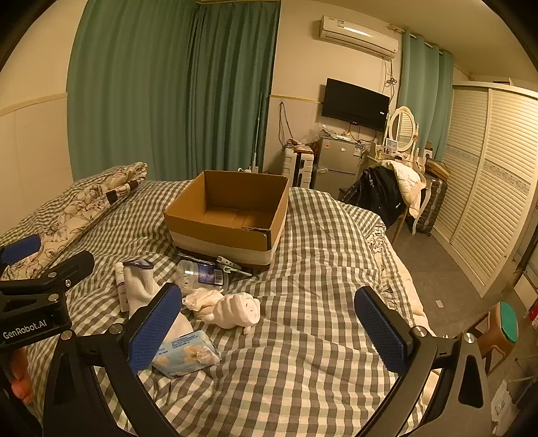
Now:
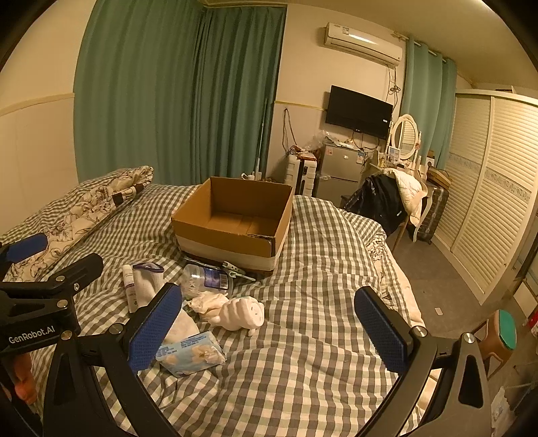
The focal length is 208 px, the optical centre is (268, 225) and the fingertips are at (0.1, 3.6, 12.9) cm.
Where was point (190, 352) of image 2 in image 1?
[182, 353]
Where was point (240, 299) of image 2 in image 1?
[234, 296]
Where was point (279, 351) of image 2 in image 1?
[276, 349]
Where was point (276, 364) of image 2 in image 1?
[273, 364]
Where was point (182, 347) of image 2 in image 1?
[173, 348]
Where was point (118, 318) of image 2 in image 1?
[110, 317]
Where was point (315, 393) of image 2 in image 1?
[315, 394]
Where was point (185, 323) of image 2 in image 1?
[178, 322]
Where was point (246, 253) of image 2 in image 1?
[242, 247]
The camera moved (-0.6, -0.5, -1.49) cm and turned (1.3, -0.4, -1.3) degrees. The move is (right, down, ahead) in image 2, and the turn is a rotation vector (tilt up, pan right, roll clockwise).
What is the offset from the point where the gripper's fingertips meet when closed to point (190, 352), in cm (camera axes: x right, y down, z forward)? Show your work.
Same point in image 1: (182, 353)
Lens distortion: too large to triangulate
Depth ≈ 18.9 cm
Right of the camera ≈ -8.7 cm
Down from the camera ≈ 14.2 cm
From the fingertips = (right, down, depth) - fingertips = (-8.7, 14.2, 18.9) - (0.1, 3.6, 12.9) = (-8.8, 10.6, 6.0) cm
Would closing now pinch that exact spot? no
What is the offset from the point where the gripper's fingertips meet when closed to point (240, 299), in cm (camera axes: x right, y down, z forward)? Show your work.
Same point in image 1: (234, 296)
Lens distortion: small
With the camera's turn undone = (234, 296) rotated by (-1.3, 0.4, 1.3) degrees = (234, 300)
Shift in x = 234 - 240 = -6 px, too small to triangulate
Depth ≈ 25.6 cm
Right of the camera ≈ -3.6 cm
Down from the camera ≈ 9.6 cm
From the fingertips = (right, down, depth) - fingertips = (-3.6, 9.6, 25.6) - (0.1, 3.6, 12.9) = (-3.7, 6.0, 12.7) cm
Would closing now pinch that exact spot? no
